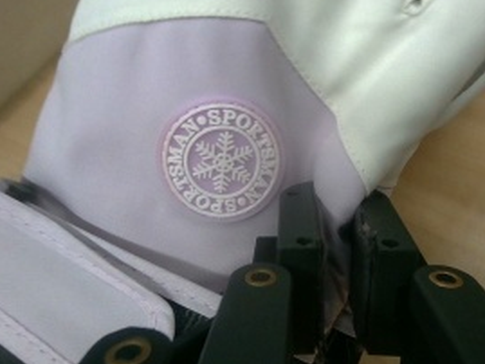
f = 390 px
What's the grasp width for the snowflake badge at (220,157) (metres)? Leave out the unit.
0.027
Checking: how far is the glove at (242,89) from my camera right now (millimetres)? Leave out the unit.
88
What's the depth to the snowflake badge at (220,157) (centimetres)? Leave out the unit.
9.0
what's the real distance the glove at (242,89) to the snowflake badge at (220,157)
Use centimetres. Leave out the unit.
1.6
